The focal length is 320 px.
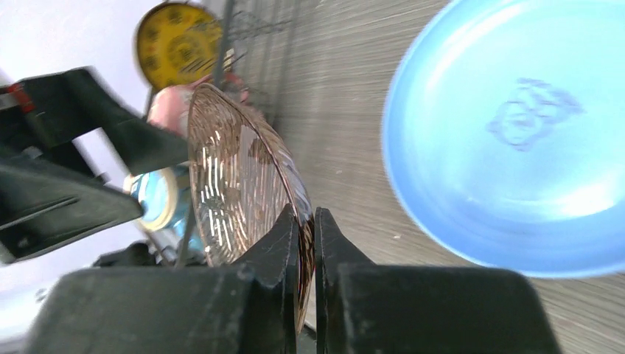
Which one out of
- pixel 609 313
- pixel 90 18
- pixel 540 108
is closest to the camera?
pixel 609 313

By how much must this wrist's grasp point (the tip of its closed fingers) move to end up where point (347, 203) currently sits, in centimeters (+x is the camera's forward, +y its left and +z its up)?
(17.9, -3.7, -1.0)

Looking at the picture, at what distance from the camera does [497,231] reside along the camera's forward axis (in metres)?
0.216

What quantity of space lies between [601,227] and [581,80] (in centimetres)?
8.9

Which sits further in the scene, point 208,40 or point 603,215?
point 208,40

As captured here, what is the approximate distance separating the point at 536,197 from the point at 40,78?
1.198 ft

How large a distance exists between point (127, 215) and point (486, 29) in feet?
0.910

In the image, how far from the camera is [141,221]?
381mm

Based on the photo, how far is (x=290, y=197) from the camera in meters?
0.123

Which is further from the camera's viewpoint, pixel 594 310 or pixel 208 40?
pixel 208 40

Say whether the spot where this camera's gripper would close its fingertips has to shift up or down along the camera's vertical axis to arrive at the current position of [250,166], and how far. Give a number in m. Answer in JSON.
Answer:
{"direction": "up", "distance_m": 0.023}

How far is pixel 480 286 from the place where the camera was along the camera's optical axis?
32 millimetres

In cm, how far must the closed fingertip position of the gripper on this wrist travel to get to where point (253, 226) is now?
4.8

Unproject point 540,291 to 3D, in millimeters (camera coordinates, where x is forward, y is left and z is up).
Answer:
(202, -145, -73)

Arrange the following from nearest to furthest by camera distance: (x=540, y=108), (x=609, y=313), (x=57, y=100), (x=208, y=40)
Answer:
(x=609, y=313) < (x=540, y=108) < (x=57, y=100) < (x=208, y=40)

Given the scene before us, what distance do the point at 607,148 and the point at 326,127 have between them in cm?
24.3

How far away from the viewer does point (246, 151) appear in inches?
7.08

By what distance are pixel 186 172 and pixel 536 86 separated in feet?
1.171

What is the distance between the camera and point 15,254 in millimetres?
189

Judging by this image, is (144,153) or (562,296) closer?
(562,296)

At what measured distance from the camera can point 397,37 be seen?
0.303 metres

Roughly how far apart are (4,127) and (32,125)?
15 millimetres

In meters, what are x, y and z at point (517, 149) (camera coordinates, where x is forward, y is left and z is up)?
(0.216, -0.138, 0.020)

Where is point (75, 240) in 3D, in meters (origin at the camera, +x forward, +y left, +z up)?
(0.195, 0.148, -0.038)

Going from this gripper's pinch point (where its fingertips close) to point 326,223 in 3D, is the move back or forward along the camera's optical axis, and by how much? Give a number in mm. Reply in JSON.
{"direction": "back", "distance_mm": 33}

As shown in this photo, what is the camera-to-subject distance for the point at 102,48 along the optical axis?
0.659 meters

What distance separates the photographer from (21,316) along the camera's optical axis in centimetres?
40.0
